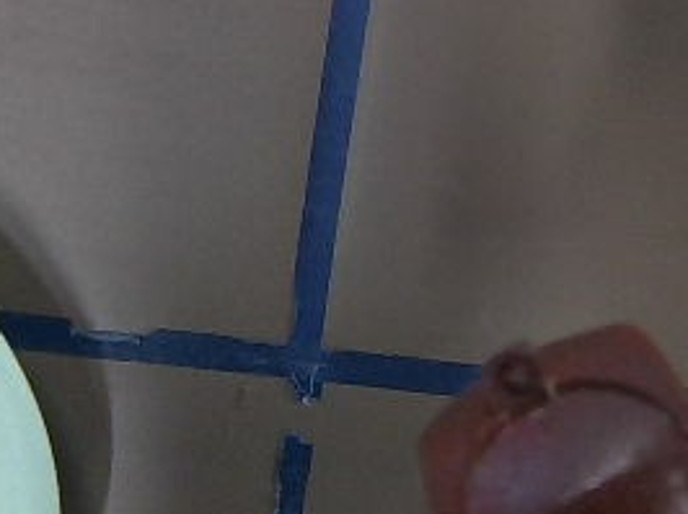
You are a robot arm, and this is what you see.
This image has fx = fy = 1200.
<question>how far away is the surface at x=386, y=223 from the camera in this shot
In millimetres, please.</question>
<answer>339 mm</answer>
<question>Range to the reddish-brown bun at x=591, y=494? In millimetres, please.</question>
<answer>138 mm</answer>
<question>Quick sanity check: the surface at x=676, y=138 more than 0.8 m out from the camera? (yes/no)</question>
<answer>no</answer>
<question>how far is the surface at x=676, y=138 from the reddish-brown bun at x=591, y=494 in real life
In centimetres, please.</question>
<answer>22.0 cm</answer>
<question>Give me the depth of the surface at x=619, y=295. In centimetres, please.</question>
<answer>34.6 cm</answer>
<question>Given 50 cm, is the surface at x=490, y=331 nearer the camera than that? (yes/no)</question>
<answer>yes</answer>
